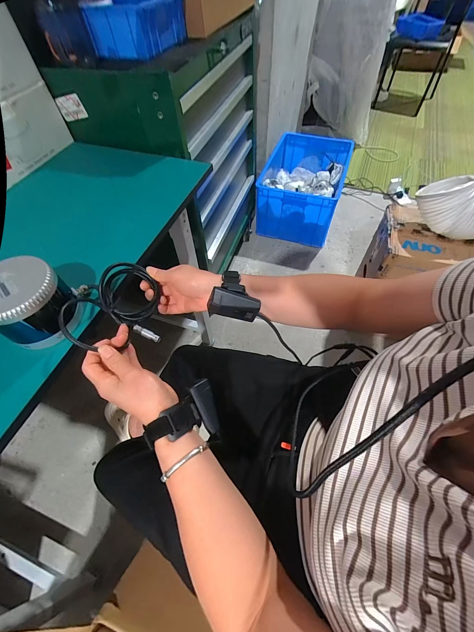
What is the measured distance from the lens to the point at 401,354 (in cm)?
26.0

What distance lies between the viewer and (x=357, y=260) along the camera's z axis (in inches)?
56.97

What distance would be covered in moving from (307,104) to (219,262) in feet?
5.029

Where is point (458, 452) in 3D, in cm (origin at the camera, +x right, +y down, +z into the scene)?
(14.7, 9.1, 17.6)

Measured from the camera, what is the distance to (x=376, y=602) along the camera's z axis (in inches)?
5.71

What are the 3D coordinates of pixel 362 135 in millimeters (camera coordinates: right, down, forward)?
(977, -1401, 2094)

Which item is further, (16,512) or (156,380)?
(16,512)

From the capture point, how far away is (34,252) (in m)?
0.603

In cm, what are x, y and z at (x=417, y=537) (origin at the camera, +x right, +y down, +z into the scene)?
(11.1, 13.6, 16.3)

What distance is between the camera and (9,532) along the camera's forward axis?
0.828 m

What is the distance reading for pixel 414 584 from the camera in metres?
0.150

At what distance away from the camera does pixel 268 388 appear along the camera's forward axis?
50.2 cm

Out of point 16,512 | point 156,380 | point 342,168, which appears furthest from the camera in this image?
point 342,168

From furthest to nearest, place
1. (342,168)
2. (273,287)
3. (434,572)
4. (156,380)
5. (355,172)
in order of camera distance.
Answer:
(355,172) → (342,168) → (273,287) → (156,380) → (434,572)

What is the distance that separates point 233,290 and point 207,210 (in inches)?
24.97

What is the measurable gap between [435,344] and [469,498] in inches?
5.35

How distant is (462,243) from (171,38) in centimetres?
99.4

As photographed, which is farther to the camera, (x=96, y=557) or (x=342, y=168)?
(x=342, y=168)

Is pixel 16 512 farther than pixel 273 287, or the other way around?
pixel 16 512

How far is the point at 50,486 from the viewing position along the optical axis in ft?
2.967

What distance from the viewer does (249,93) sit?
104.3 cm

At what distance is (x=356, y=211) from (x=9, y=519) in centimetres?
216.2

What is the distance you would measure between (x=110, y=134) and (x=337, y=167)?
54.04 inches
